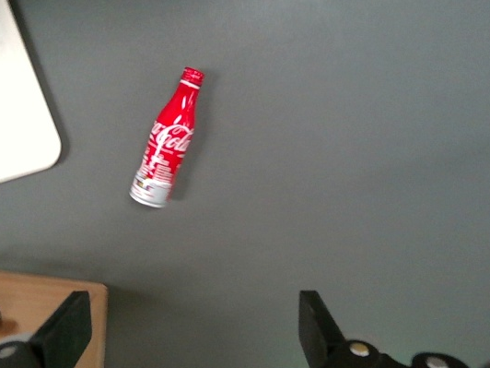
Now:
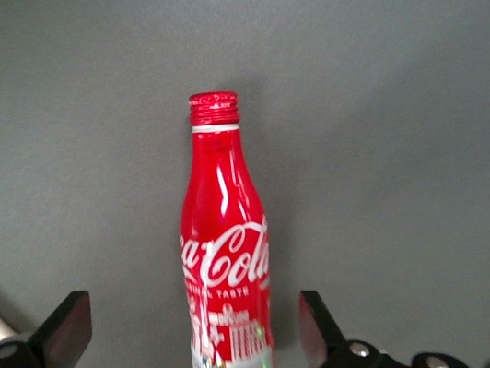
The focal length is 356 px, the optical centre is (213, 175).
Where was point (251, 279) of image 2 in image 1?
[175, 149]
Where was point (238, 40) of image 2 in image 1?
[217, 53]
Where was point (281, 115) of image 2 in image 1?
[220, 94]
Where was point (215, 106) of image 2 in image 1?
[193, 75]
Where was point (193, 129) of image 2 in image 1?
[181, 80]
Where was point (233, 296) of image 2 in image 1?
[166, 152]
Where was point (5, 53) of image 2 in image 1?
[116, 9]
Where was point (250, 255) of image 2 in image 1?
[179, 139]
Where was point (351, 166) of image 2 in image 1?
[240, 130]
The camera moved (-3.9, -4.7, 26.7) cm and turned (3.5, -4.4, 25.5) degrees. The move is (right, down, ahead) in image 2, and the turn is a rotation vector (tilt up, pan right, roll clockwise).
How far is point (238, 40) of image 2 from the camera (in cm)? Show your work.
In image 1: (217, 53)
Lens distortion: small
Without the rotation = (217, 53) rotated by (-3.5, 4.4, -25.5) degrees = (196, 80)
Parallax in x = 196 − 238 = -42 px
Pixels from centre = 196 − 213 = -17 px
Depth = (focal length × move right − pixels from centre × move ahead) ÷ parallax = (356 × (-3.9) − (-17) × 26.7) ÷ (-42) = (-1388.4 − (-453.9)) ÷ (-42) = -934.5 ÷ (-42) = 22.2 cm
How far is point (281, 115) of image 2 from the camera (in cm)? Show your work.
In image 1: (220, 94)
Lens distortion: small
Without the rotation = (220, 94) rotated by (-3.5, 4.4, -25.5) degrees = (216, 115)
Parallax in x = 216 − 281 = -65 px
Pixels from centre = 216 − 213 = 3 px
Depth = (focal length × move right − pixels from centre × move ahead) ÷ parallax = (356 × (-3.9) − 3 × 26.7) ÷ (-65) = (-1388.4 − 80.1) ÷ (-65) = -1468.5 ÷ (-65) = 22.6 cm
